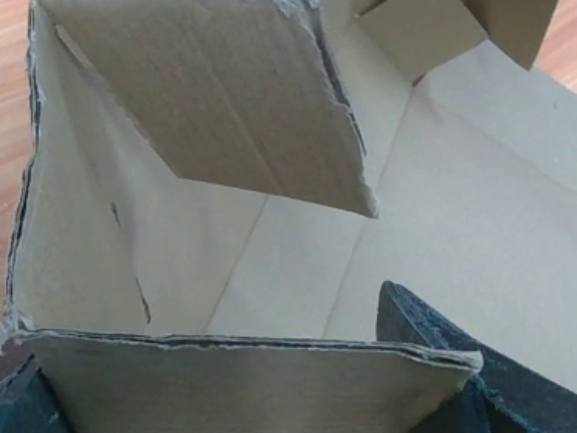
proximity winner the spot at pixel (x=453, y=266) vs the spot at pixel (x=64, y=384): spot at pixel (x=64, y=384)
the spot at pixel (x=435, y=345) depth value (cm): 11.0
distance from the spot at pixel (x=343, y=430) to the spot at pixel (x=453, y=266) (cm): 27.9
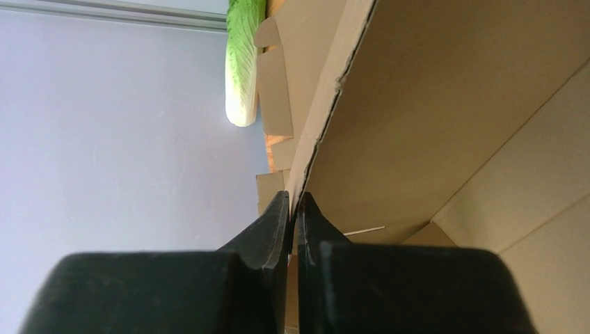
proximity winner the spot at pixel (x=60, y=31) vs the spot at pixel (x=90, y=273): spot at pixel (x=90, y=273)
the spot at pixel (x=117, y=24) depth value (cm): 63.0
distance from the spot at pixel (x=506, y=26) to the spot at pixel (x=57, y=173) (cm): 69.9
